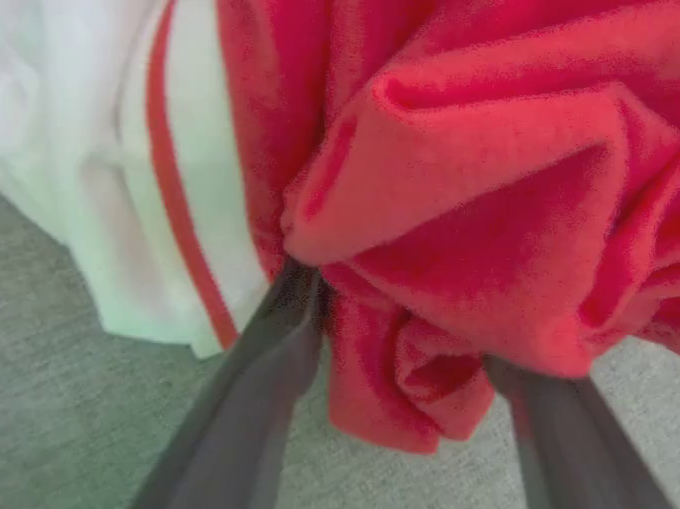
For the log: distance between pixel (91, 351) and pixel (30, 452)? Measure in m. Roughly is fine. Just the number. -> 0.02
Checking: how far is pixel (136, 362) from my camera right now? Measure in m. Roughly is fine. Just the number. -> 0.10
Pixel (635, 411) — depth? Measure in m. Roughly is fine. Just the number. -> 0.14
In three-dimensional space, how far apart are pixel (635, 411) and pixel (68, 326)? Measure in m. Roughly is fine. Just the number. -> 0.15
